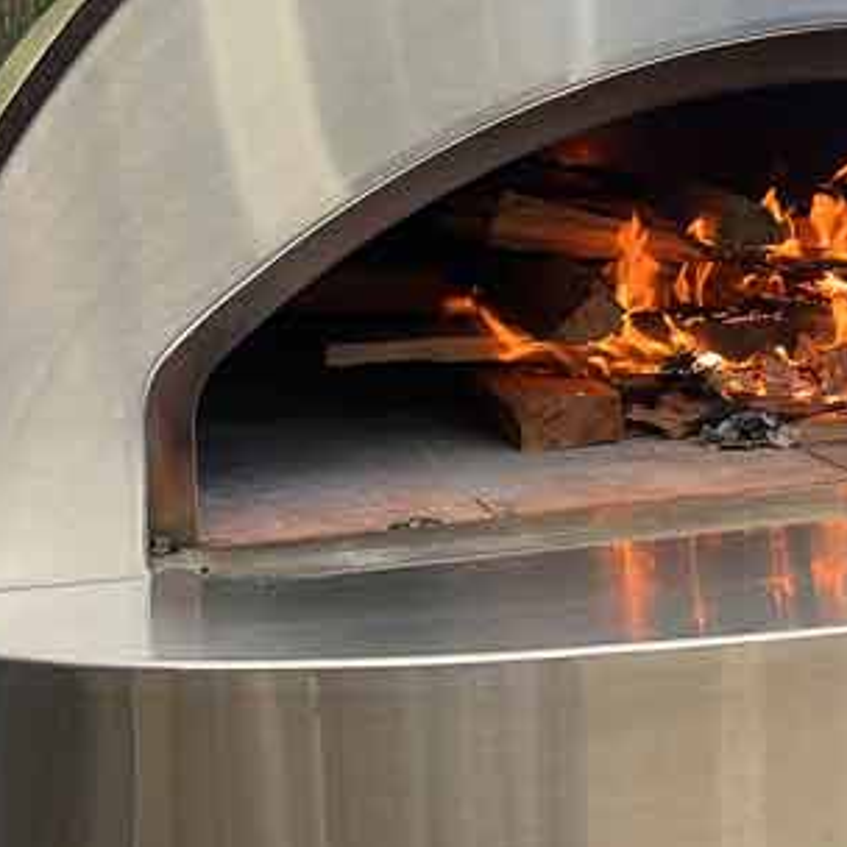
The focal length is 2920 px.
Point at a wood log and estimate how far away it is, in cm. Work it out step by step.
Location: (558, 229)
Opposite edges: (441, 215), (703, 252)
Span in pixels = √((703 − 441)² + (252 − 215)²) = 265 px
Physical span ≈ 13.9 cm
Distance from the camera = focal length × physical span / span in pixels = 2920 × 13.9 / 265 = 153.2 cm
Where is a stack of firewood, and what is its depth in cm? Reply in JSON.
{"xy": [594, 330], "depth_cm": 153.1}
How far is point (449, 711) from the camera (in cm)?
110.4
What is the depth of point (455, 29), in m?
1.226
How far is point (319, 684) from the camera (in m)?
1.100
